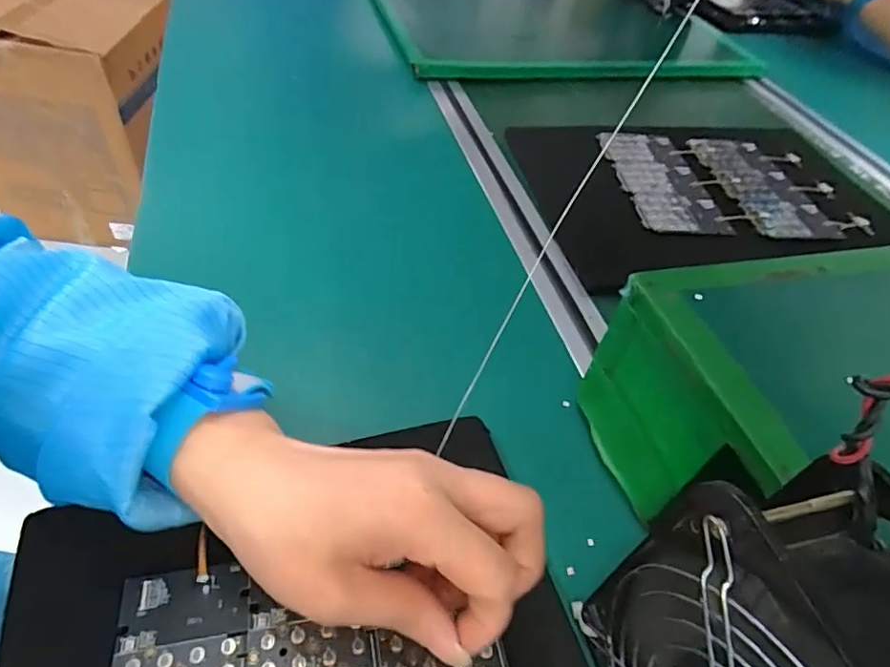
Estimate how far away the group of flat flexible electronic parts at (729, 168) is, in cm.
52.6
